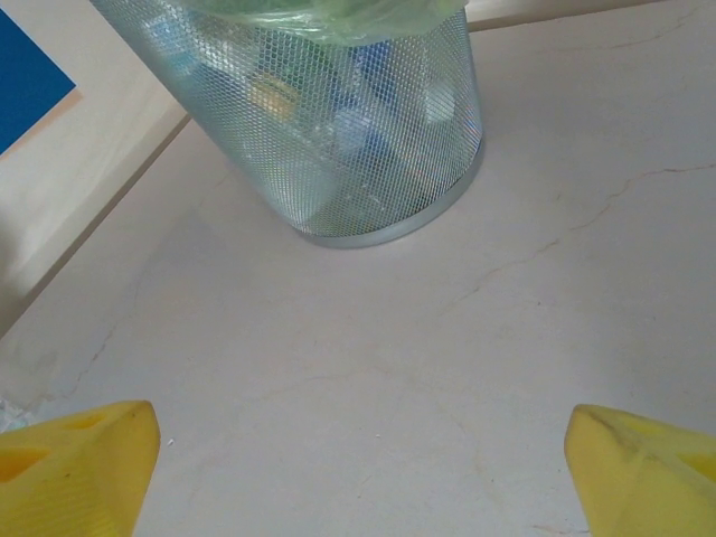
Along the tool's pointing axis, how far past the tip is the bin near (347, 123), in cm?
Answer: 23.0 centimeters.
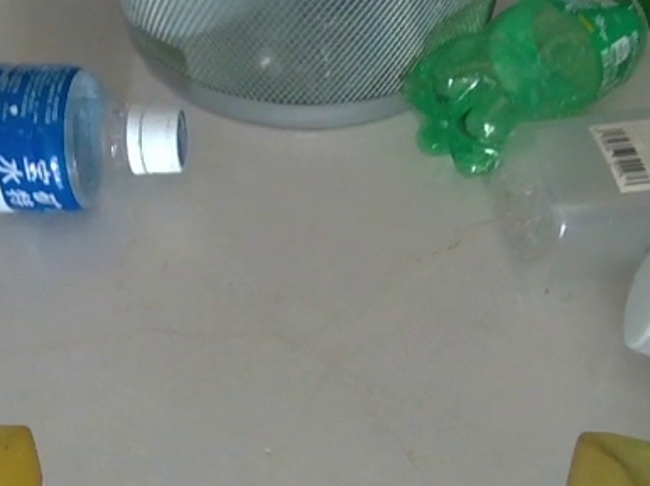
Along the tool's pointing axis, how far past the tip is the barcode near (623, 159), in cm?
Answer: 16.7 centimeters.
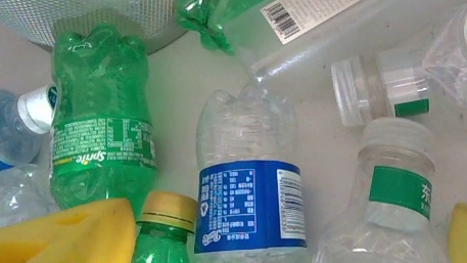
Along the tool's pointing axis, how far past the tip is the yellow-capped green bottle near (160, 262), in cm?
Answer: 6.9 centimeters.
